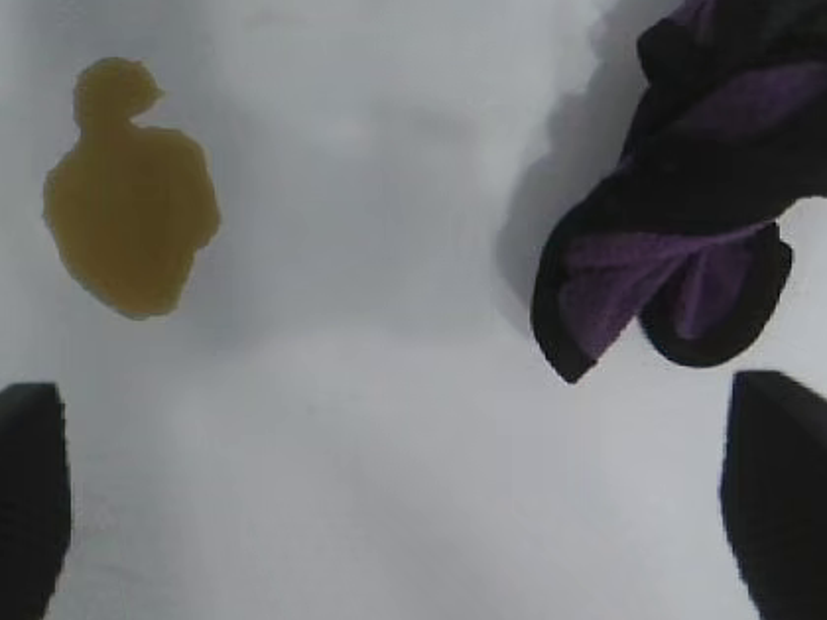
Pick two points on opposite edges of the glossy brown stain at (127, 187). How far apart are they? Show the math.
True size ~ 5.7 cm
Edge pixels: (59, 165), (220, 218)
Size in pixels = sqrt((220 - 59)**2 + (218 - 165)**2) = 169 px
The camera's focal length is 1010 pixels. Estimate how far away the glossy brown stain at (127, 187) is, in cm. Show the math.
Distance from the camera = focal length * true size / size in pixels = 1010 * 5.7 / 169 = 34.1 cm
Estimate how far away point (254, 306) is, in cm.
30.9
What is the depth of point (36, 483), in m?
0.11
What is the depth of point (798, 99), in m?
0.22
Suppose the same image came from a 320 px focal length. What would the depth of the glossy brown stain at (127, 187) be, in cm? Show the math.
Distance from the camera = focal length * true size / size in pixels = 320 * 5.7 / 169 = 10.8 cm
